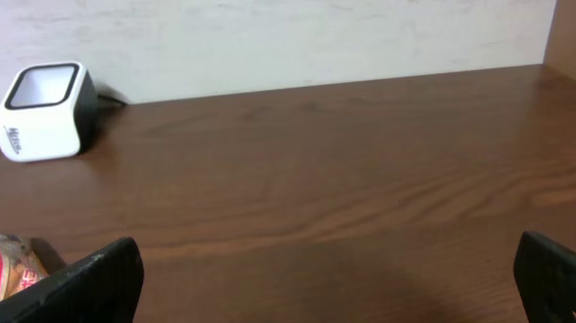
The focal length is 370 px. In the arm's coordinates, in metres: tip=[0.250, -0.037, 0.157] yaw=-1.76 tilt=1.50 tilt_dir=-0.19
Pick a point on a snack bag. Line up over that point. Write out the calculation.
Snack bag: at (3, 268)
Going straight down, the gripper lands: below the picture
Error right in the picture: about -0.223 m
Error up in the picture: about 0.105 m
Picture right, in the arm's axes = (cos(yaw), sin(yaw)) = (cos(-1.76), sin(-1.76)) = (-0.188, -0.982)
Picture up, in the arm's axes = (-sin(yaw), cos(yaw)) = (0.982, -0.188)
Move = error right * picture right + error up * picture up = -0.223 * (-0.188, -0.982) + 0.105 * (0.982, -0.188) = (0.145, 0.199) m
Target = tip + move = (0.250, -0.037) + (0.145, 0.199) = (0.395, 0.162) m
Distance to move = sqrt(0.145^2 + 0.199^2) = 0.246 m
Lined up already (within 0.02 m)? 0.246 >= 0.02, so no
